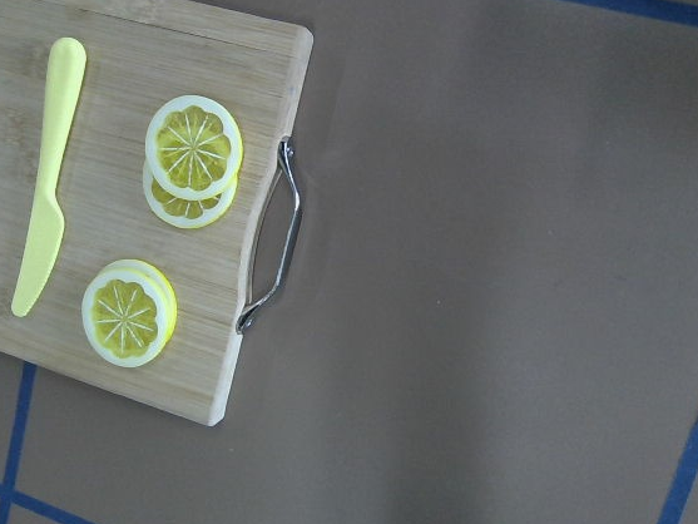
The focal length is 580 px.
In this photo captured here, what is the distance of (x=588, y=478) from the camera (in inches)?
12.61

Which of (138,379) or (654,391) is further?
(138,379)

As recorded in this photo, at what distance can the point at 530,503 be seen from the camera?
0.329m

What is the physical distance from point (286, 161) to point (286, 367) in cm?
12.4

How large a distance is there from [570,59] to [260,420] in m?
0.275

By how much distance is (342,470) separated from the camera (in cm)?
35.4

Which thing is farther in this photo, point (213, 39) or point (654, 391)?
point (213, 39)

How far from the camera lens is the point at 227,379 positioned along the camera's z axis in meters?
0.354

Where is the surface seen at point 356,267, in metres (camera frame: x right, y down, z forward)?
(0.004, 0.003, 0.339)

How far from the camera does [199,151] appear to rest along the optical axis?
328mm

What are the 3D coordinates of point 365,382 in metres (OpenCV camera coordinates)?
(0.010, 0.071, 0.345)

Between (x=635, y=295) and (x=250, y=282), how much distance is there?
0.216 meters

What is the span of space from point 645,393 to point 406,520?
0.510 ft

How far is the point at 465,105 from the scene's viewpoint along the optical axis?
1.032 ft

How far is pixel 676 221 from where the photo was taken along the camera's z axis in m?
0.296

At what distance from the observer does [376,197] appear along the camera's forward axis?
331 millimetres

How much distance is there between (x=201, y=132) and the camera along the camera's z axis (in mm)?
328

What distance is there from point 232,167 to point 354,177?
69mm

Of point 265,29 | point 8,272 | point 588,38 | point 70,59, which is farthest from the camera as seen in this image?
point 8,272

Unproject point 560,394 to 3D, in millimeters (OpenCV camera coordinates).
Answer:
(117, 73, 319)

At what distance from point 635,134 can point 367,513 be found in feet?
0.866

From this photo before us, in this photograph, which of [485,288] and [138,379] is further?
[138,379]

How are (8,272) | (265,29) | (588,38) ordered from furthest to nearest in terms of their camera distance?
(8,272) > (265,29) > (588,38)
